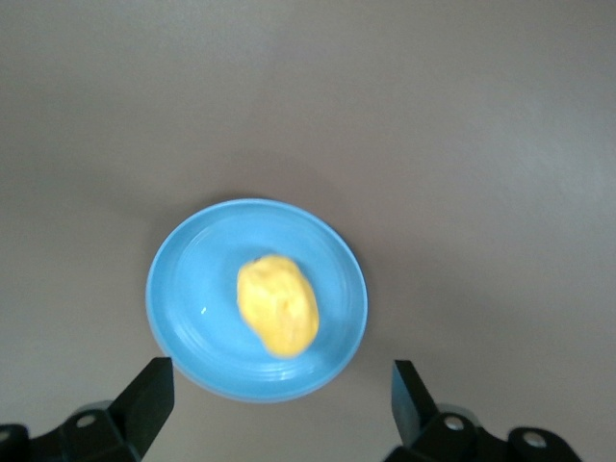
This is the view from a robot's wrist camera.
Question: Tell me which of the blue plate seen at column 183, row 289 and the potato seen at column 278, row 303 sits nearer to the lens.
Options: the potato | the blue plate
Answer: the potato

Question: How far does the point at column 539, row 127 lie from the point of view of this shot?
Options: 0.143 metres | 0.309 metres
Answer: 0.309 metres

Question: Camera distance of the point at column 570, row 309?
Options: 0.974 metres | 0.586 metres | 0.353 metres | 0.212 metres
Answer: 0.353 metres

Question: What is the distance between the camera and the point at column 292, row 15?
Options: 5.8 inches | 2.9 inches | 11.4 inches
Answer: 11.4 inches

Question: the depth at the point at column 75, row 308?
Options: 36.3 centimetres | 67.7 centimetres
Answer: 36.3 centimetres

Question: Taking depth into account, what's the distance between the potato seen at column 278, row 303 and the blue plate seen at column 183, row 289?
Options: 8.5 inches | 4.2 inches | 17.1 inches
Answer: 4.2 inches

